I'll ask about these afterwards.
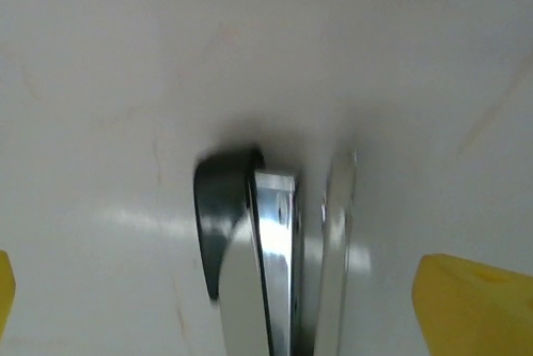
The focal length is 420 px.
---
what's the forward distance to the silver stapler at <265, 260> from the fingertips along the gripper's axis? Moving straight along its axis, the tool tip reaches the level of the silver stapler at <265, 260> after 0.055 meters.
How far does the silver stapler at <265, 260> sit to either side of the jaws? To be in line with the silver stapler at <265, 260>, the fingertips should slide 0.021 meters right.
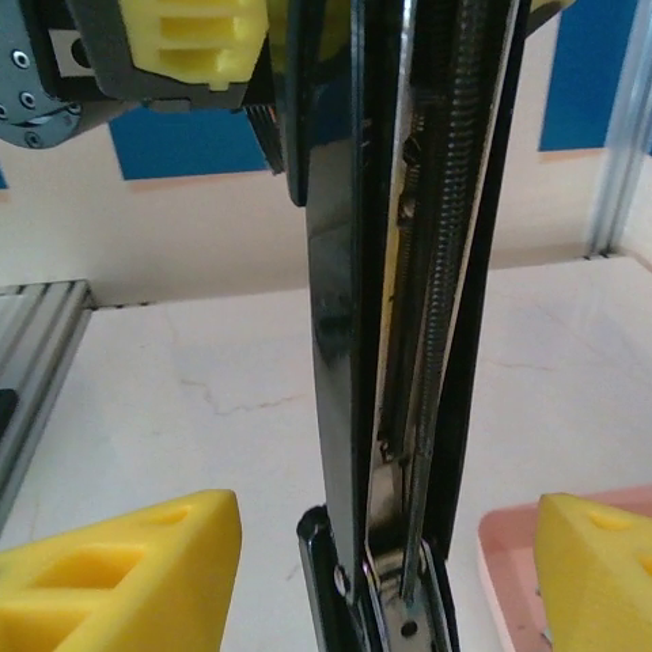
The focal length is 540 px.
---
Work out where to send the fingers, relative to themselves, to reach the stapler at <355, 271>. Along the gripper's own axes, the stapler at <355, 271> is offset from the fingertips by 0.005 meters left, 0.046 meters up and 0.001 meters back.
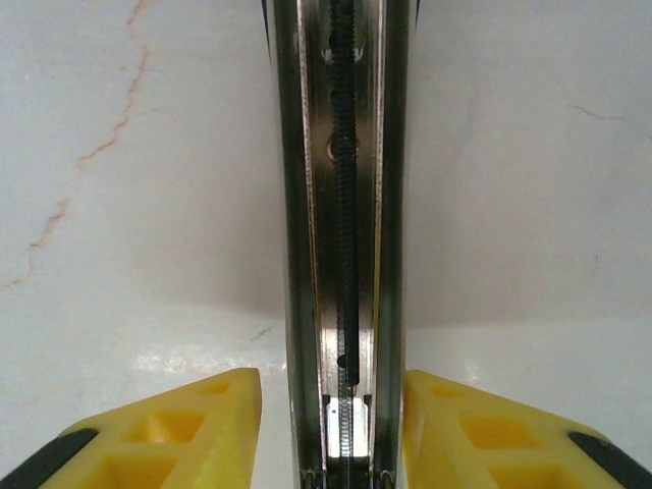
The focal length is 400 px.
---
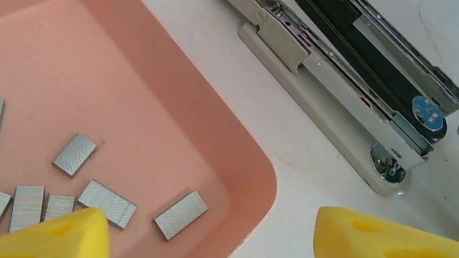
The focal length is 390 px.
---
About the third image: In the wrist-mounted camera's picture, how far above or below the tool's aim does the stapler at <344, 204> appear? In end-effector coordinates, the vertical delta from the gripper's pointing axis to the stapler at <344, 204> is 0.046 meters up.
